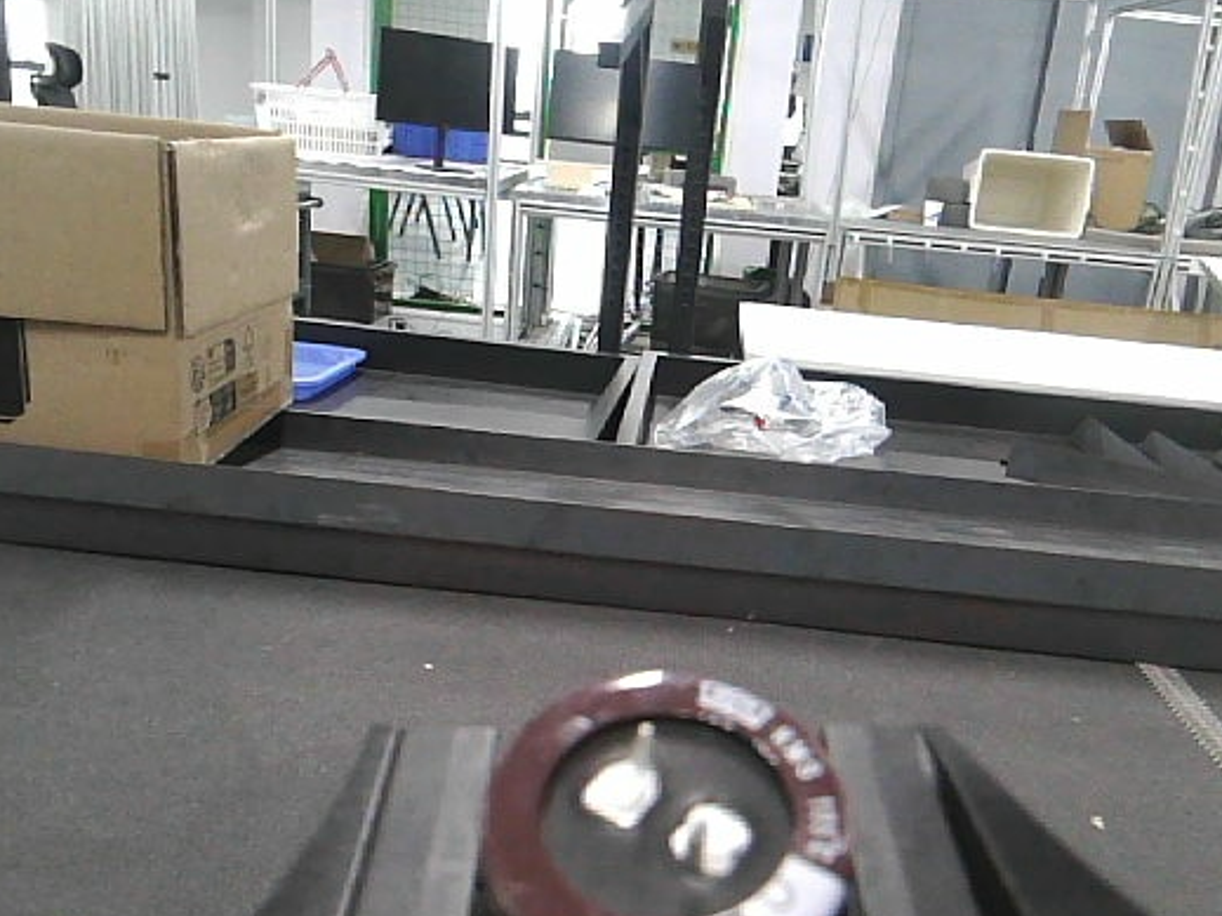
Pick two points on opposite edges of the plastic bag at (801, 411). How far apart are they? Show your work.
Physical size ~ 26.3 cm
Edge pixels: (686, 400), (883, 419)
Apparent size = sqrt((883 - 686)**2 + (419 - 400)**2) = 198 px
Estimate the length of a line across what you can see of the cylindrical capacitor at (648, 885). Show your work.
Physical size ~ 2.6 cm
Edge pixels: (486, 885), (846, 885)
Apparent size = 846 - 486 = 360 px
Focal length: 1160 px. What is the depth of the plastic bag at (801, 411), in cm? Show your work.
Depth = focal length * physical size / apparent size = 1160 * 26.3 / 198 = 154.1 cm
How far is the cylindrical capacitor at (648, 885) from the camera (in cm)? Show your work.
Depth = focal length * physical size / apparent size = 1160 * 2.6 / 360 = 8.4 cm
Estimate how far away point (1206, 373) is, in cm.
208.4
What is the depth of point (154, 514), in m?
0.83
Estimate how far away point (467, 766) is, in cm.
10.1
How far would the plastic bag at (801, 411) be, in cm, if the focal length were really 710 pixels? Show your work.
Depth = focal length * physical size / apparent size = 710 * 26.3 / 198 = 94.3 cm
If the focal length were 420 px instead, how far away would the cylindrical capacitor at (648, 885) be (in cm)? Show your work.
Depth = focal length * physical size / apparent size = 420 * 2.6 / 360 = 3.0 cm
